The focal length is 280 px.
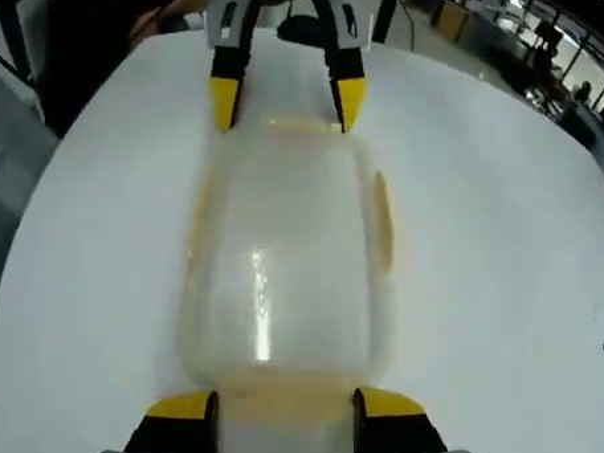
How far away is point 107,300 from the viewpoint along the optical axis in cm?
12.8

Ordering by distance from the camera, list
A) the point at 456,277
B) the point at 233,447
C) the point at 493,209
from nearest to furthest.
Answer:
the point at 233,447 < the point at 456,277 < the point at 493,209

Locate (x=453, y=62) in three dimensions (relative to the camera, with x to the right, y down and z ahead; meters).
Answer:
(1.811, -1.985, 2.560)

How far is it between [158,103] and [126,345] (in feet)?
0.703

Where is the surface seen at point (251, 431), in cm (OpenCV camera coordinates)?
(-2.3, 9.7, 10.6)

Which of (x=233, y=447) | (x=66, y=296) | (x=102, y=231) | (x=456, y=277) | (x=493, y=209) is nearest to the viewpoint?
(x=233, y=447)

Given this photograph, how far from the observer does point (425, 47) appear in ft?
8.631

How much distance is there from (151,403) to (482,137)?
40.2 centimetres

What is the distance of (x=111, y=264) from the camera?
0.139 m

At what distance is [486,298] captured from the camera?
165 millimetres

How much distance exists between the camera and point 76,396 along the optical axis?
0.094m

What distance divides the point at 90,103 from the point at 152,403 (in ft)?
0.989

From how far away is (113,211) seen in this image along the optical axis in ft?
0.518

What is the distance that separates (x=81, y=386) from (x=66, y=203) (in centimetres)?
13.3

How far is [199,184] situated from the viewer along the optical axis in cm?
17.8

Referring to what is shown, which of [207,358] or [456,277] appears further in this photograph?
[456,277]

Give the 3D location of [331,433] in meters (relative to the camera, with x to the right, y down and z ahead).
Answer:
(0.017, 0.101, 0.110)

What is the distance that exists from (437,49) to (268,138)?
12.323 feet

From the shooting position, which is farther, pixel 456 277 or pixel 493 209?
pixel 493 209

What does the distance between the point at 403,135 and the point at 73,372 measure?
31.0 cm

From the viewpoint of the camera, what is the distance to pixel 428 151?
23.6 centimetres

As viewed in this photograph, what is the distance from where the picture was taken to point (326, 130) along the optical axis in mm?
225

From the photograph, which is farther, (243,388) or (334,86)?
(334,86)
